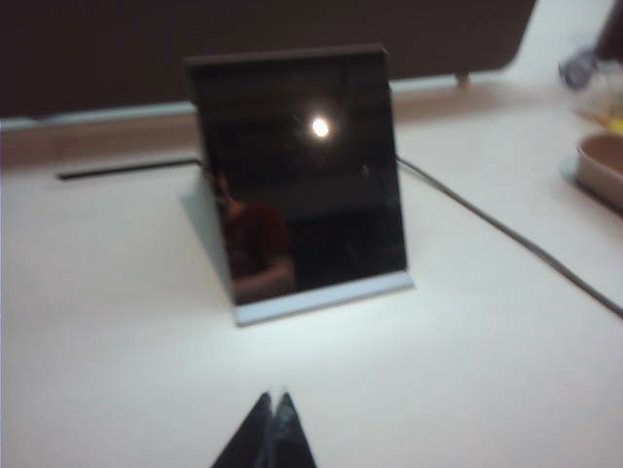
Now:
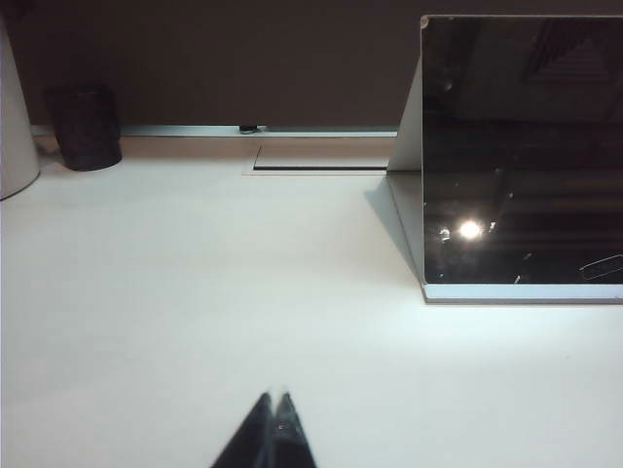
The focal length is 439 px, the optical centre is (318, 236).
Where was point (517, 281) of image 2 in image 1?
[310, 288]
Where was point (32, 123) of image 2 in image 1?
out of view
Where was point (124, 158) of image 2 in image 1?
out of view
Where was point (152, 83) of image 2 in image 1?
out of view
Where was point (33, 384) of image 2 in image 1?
out of view
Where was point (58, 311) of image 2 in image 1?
out of view
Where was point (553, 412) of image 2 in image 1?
[330, 409]
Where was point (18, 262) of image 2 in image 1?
out of view
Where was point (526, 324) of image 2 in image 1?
[319, 329]
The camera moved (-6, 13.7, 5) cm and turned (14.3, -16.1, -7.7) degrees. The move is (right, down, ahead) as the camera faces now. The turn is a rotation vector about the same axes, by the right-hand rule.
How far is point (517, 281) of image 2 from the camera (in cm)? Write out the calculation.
Match in image 1: (310, 288)
Lens distortion: small
Without the rotation = (310, 288) rotated by (-14.3, 16.1, 7.7) degrees = (424, 416)
Shift in y = 416 − 281 = 135 px
Pixels from centre = 416 − 236 = 180 px
Depth = (focal length × move down − pixels from centre × move ahead) ÷ shift = (439 × 13.7 − 180 × 5) ÷ 135 = (6014.3 − 900) ÷ 135 = 5114.3 ÷ 135 = 37.9 cm
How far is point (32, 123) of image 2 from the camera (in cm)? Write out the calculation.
Match in image 1: out of view, so can't triangulate
Estimated depth ≈ 66.0 cm
